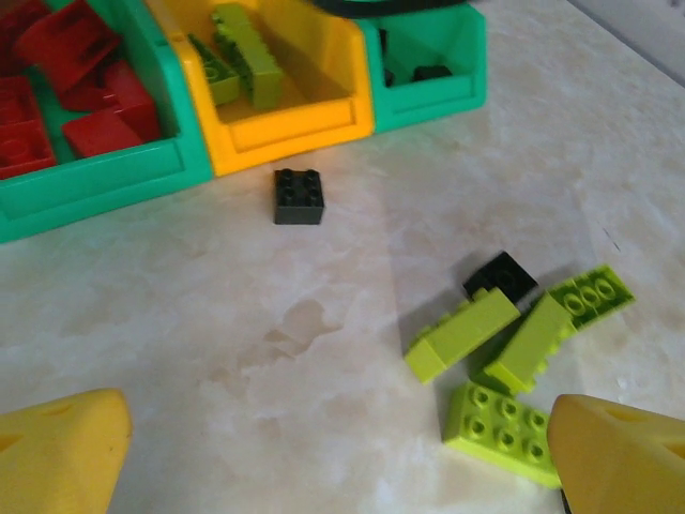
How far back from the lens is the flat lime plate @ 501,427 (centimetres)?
Looks like 21.7 cm.
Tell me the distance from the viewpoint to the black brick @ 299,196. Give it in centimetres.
27.2 cm, roughly.
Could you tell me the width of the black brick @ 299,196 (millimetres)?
Close to 31 mm.
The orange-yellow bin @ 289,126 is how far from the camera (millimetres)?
I'd estimate 272 mm.
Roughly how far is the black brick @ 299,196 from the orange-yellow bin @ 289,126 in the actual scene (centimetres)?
roughly 4.5 cm
